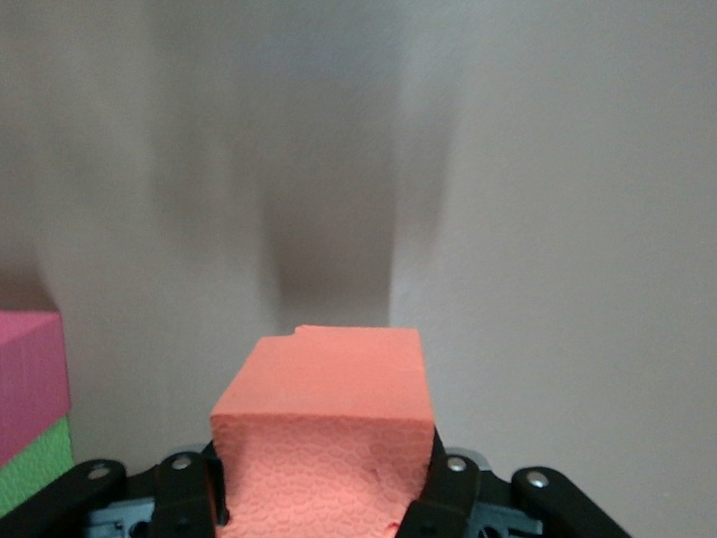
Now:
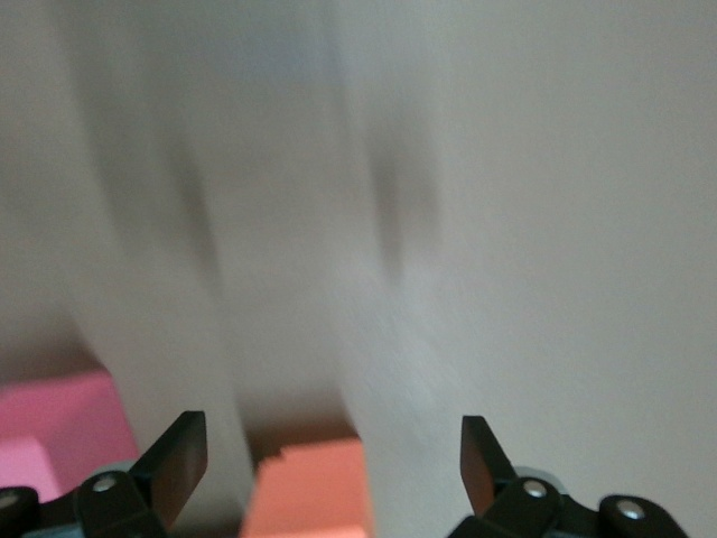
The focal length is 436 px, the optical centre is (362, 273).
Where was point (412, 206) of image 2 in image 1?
[395, 209]
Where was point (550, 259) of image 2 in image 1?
[515, 289]
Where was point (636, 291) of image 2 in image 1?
[589, 338]
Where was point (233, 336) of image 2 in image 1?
[193, 298]
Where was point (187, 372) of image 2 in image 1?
[138, 324]
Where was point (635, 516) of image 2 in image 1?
on the gripper
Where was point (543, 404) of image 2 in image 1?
[481, 430]
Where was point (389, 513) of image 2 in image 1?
hidden
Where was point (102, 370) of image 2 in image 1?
[51, 303]
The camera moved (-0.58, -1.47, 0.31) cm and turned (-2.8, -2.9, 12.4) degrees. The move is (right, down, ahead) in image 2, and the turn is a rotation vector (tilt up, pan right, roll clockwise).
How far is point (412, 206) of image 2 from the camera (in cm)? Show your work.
Match in image 1: (395, 209)
Lens distortion: small
Corrected for the turn = (395, 209) rotated by (2.8, 2.9, -12.4) degrees = (400, 179)
Disparity in y = 179 − 206 = -27 px
Pixels from centre = 179 − 273 = -94 px
Depth = (focal length × move down − pixels from centre × move ahead) ÷ disparity = (436 × (-1.47) − (-94) × 0.31) ÷ (-27) = (-640.92 − (-29.14)) ÷ (-27) = -611.78 ÷ (-27) = 22.7 cm
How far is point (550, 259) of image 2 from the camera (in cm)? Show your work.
Match in image 1: (515, 289)
Lens distortion: small
Corrected for the turn = (515, 289) rotated by (2.8, 2.9, -12.4) degrees = (538, 232)
Disparity in y = 232 − 259 = -27 px
Pixels from centre = 232 − 273 = -41 px
Depth = (focal length × move down − pixels from centre × move ahead) ÷ disparity = (436 × (-1.47) − (-41) × 0.31) ÷ (-27) = (-640.92 − (-12.71)) ÷ (-27) = -628.21 ÷ (-27) = 23.3 cm
